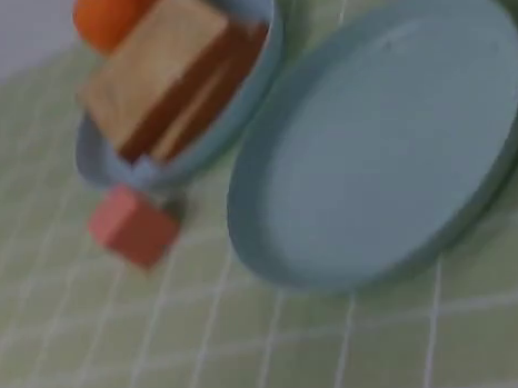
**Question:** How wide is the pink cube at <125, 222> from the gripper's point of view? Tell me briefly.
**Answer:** The pink cube at <125, 222> is roughly 2.0 in across.

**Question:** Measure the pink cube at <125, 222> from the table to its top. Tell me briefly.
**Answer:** The pink cube at <125, 222> rises 1.4 in from the table.

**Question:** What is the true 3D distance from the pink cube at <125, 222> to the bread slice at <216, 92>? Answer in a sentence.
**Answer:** Measured in 3D, the distance from the pink cube at <125, 222> to the bread slice at <216, 92> is 4.1 in.

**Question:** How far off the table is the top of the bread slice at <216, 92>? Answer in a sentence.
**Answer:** The top of the bread slice at <216, 92> is 0.8 in above the table.

